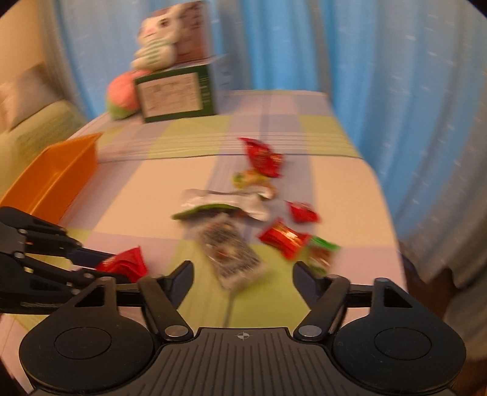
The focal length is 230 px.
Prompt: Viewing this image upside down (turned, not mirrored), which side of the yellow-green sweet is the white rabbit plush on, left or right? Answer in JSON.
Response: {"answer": "right"}

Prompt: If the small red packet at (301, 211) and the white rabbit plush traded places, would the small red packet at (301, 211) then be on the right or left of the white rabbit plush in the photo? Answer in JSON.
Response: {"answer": "left"}

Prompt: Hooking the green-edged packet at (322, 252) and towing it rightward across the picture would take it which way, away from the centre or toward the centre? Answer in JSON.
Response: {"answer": "away from the centre"}

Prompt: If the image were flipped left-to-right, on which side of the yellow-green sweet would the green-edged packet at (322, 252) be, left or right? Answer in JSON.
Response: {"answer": "left"}

